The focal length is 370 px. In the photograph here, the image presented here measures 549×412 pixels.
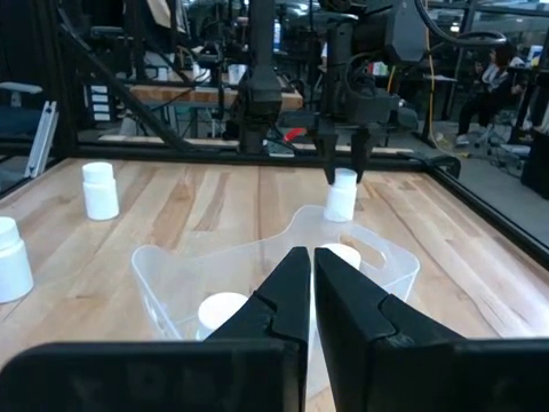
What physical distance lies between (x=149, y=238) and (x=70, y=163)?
0.357 m

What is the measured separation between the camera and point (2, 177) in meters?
2.502

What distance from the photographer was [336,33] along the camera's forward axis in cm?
44.6

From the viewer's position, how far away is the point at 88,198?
19.62 inches

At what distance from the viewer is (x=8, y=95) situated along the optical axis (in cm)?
249.5

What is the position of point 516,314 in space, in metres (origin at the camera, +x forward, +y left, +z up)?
(0.367, -0.244, -0.109)

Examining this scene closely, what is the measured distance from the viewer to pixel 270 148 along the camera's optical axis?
776 mm

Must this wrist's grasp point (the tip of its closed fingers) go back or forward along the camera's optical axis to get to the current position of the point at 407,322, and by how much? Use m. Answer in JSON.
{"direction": "back", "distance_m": 0.045}

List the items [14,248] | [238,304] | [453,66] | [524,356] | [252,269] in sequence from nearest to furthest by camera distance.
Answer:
[524,356] < [238,304] < [14,248] < [252,269] < [453,66]

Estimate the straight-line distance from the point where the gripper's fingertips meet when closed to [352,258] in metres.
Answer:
0.208

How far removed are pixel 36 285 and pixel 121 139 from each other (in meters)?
0.502

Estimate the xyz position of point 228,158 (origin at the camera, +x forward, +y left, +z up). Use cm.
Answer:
(75.5, 9.3, 9.5)

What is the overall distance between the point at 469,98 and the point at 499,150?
0.663m

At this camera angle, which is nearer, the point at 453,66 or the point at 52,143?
the point at 52,143

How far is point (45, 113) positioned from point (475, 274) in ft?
2.477

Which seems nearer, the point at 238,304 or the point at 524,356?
the point at 524,356

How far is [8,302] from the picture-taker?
348mm

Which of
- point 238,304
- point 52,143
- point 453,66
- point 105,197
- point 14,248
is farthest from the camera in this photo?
point 453,66

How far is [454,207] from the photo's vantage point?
0.618m

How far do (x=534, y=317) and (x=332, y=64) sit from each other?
356 mm

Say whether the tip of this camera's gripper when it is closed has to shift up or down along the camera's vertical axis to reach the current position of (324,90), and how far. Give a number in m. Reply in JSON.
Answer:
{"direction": "up", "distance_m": 0.166}

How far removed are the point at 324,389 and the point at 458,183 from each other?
54.5cm

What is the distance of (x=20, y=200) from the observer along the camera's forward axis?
0.554 m

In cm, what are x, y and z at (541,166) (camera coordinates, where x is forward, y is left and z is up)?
(323.2, -237.5, 35.1)

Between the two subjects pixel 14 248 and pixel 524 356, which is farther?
pixel 14 248

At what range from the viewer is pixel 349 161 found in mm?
775

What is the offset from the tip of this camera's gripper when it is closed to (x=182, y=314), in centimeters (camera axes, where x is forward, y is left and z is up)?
(23.8, 9.8, -8.1)
